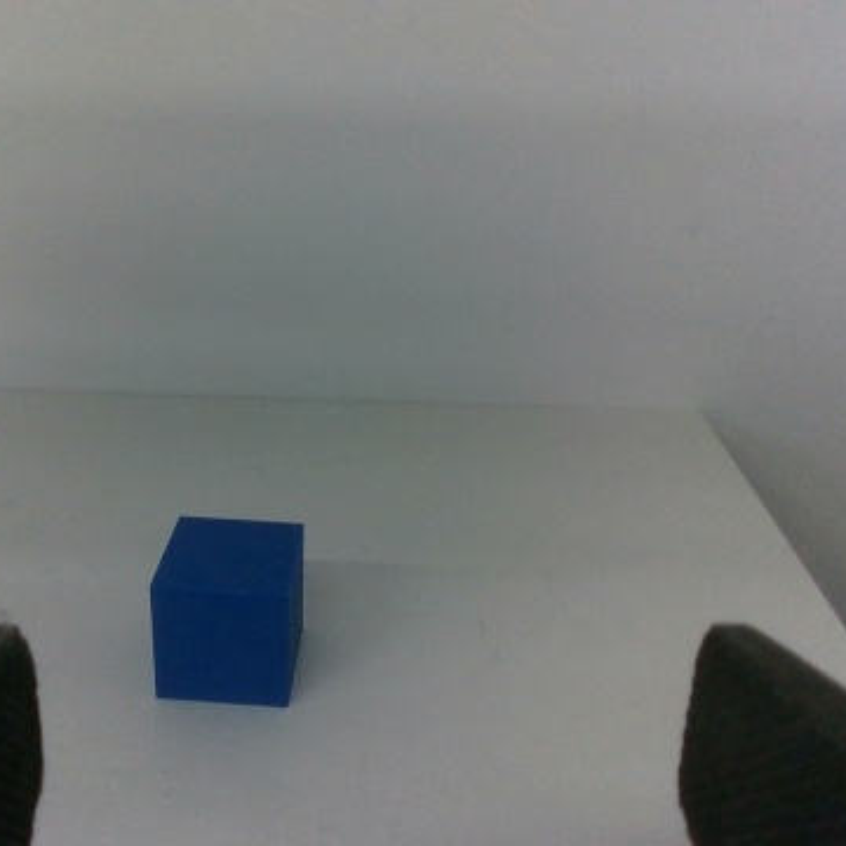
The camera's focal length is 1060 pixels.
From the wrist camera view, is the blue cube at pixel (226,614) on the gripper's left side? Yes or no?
yes

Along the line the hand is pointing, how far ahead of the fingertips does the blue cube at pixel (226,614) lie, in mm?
230 mm

